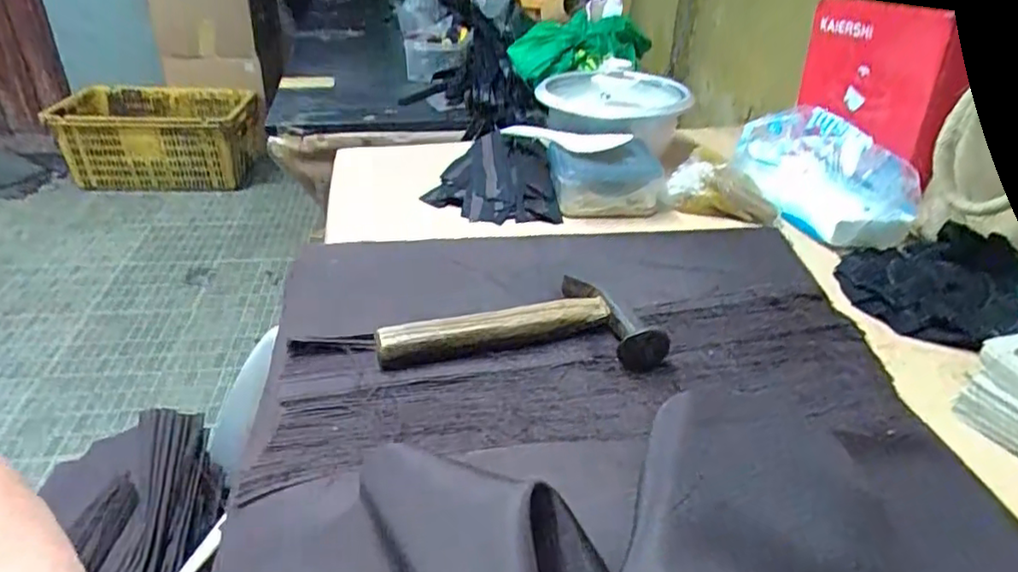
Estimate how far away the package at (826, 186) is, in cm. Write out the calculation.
Endpoints: (747, 122), (909, 234)
Actual size ≈ 23.3 cm
Size in the image = √((909 − 747)² + (234 − 122)²) = 197 px
Focal length ≈ 640 px
Depth = focal length × actual size / size in the image = 640 × 23.3 / 197 = 75.7 cm
